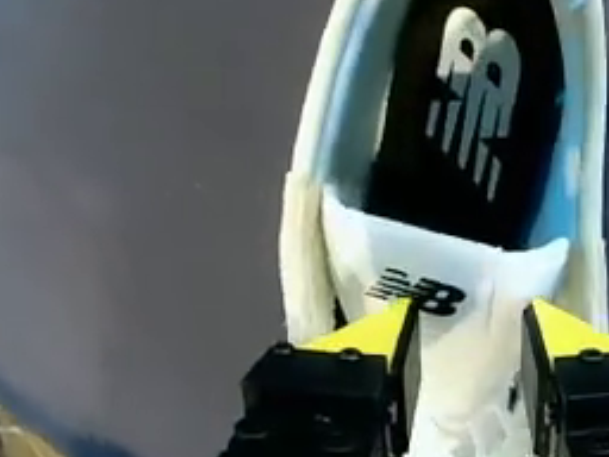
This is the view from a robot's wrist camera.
So how far is the white tongue at (436, 296) from the dark insole at (465, 108)? Give it in cm. Just the number. 6.7
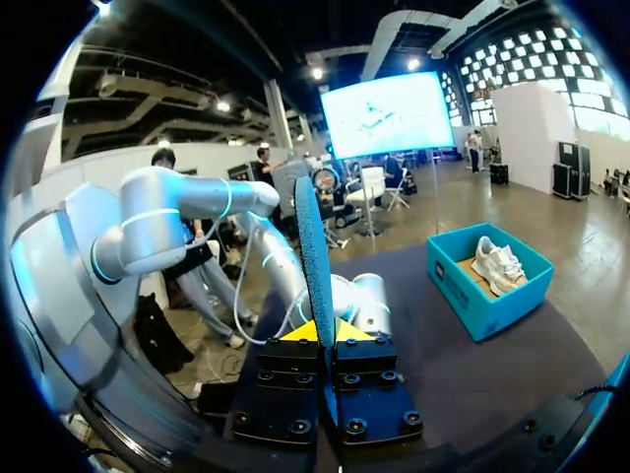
So how far is the spot at pixel (468, 99) from the spot at pixel (471, 285)? Give it in cm. Just the number. 754.1
